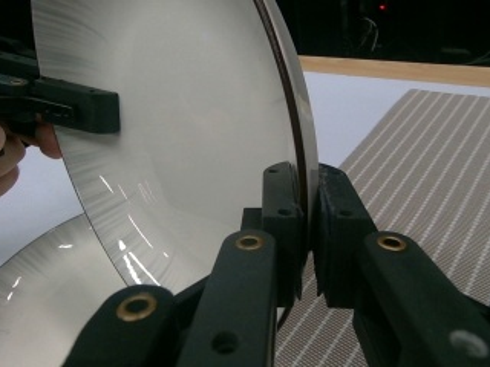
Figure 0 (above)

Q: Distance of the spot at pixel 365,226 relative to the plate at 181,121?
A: Close to 116 mm.
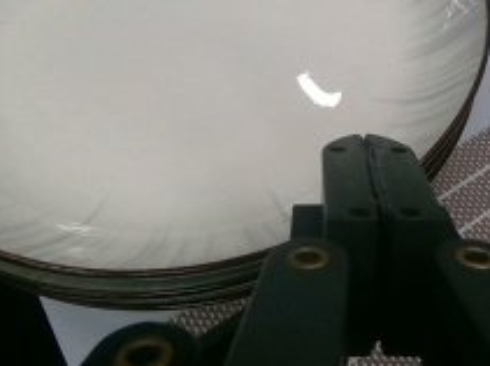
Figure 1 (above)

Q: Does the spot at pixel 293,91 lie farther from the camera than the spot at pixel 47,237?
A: yes
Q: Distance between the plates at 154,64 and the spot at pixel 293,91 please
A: It's about 53 mm.
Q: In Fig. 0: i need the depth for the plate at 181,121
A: About 167 mm from the camera.
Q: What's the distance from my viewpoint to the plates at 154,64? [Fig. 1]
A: Depth: 192 mm.
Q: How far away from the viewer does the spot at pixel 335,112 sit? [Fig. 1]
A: Estimated at 175 mm.
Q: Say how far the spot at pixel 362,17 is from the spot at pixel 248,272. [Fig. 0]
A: 1965 mm
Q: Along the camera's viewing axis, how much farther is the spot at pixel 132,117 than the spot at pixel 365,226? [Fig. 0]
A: Depth difference is 110 mm.
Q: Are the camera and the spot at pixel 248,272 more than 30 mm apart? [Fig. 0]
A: yes
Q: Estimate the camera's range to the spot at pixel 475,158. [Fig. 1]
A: Roughly 162 mm.
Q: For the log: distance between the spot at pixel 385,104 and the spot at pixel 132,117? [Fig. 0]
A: The distance is about 297 mm.
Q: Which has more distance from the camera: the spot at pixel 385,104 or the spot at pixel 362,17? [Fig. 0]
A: Probably the spot at pixel 362,17.
